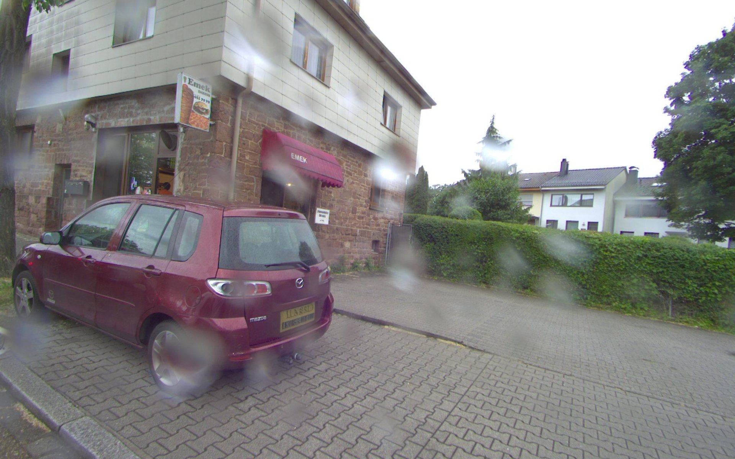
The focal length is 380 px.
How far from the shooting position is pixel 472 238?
12499 mm

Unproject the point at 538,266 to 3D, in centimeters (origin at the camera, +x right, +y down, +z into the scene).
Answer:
(515, 77, 1152)

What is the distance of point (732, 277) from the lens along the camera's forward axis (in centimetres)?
941

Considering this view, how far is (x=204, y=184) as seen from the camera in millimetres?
7573

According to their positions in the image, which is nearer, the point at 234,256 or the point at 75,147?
the point at 234,256

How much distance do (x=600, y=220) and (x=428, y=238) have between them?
30.9m

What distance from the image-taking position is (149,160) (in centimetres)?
870

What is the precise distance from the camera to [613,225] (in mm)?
38699

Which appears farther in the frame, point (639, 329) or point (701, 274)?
point (701, 274)

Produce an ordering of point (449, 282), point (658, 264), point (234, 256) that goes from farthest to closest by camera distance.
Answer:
1. point (449, 282)
2. point (658, 264)
3. point (234, 256)

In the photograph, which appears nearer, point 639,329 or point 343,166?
point 639,329

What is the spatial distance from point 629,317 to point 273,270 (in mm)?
10209

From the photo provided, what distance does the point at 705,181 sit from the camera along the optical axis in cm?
2325

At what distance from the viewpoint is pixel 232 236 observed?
297cm

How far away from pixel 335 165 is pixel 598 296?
8219 mm

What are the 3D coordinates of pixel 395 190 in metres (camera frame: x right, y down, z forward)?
(1.02, -1.86, 14.74)

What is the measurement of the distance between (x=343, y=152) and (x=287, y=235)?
7805 millimetres

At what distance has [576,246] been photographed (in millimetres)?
11183

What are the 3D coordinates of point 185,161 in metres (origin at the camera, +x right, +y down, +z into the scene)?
(-3.82, -1.57, 7.86)

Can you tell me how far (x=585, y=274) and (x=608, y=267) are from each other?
2.03 ft

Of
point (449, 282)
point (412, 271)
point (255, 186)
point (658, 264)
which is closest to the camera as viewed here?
point (255, 186)

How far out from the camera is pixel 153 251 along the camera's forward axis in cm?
350

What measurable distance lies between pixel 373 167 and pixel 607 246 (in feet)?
24.6
